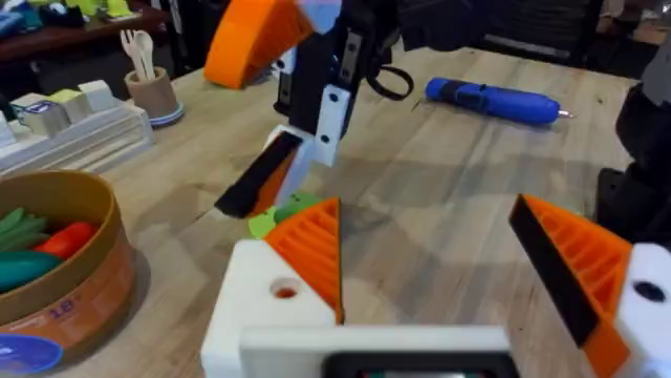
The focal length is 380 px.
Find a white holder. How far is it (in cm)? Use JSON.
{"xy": [92, 137], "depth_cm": 48.0}
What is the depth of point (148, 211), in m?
0.429
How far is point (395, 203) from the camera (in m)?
0.448
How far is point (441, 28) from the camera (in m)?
0.297
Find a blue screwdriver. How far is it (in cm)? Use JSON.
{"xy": [493, 102], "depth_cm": 59.8}
